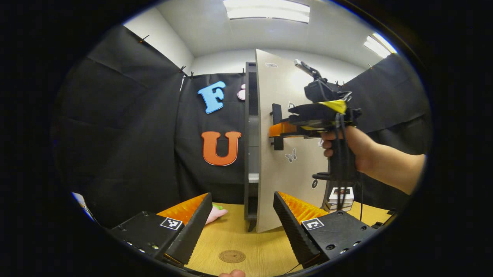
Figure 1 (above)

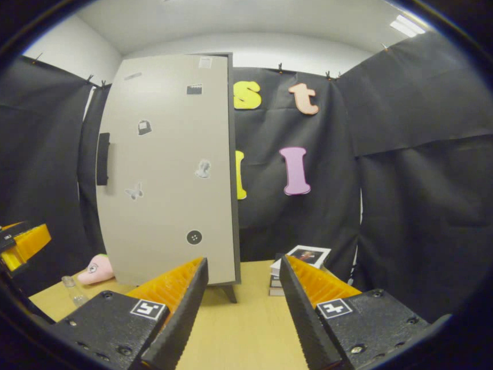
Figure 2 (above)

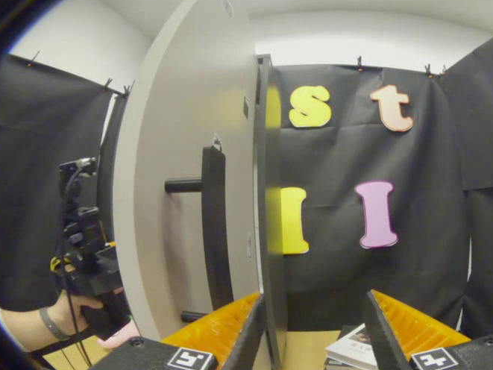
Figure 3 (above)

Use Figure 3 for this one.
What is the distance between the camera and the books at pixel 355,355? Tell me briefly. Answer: It's about 380 mm away.
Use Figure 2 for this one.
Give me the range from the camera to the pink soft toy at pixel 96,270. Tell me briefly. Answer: Roughly 436 mm.
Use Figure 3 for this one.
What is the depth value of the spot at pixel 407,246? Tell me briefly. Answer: That's 721 mm.
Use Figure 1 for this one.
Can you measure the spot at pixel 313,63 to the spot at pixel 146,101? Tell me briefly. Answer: Just about 2108 mm.
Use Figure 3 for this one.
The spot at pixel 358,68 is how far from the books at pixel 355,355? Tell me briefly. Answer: About 1243 mm, straight-line.
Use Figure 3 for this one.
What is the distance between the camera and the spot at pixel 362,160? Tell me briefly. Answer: Estimated at 833 mm.
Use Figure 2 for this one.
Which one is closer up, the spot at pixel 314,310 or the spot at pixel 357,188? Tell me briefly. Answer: That would be the spot at pixel 314,310.
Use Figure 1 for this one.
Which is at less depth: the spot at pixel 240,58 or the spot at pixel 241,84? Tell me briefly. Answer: Looks like the spot at pixel 241,84.
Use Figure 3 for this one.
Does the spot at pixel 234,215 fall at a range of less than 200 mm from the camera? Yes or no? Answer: No
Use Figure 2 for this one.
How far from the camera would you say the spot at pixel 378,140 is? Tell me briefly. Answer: About 765 mm from the camera.
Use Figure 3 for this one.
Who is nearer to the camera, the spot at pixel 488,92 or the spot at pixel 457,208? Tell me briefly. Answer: The spot at pixel 488,92, I think.
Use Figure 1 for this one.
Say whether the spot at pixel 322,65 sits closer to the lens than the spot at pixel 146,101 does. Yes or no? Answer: No
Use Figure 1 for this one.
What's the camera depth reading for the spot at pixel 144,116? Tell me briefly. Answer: Maybe 604 mm.
